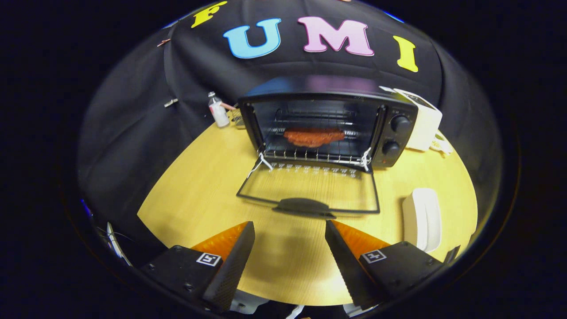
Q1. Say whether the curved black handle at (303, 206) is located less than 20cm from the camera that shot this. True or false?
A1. False.

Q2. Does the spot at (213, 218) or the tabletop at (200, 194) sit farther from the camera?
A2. tabletop at (200, 194)

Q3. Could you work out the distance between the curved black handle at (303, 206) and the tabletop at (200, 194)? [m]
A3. 0.277

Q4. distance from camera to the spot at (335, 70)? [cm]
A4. 53.9

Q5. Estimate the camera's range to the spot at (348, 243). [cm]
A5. 9.0

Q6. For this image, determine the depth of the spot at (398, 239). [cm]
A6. 17.3

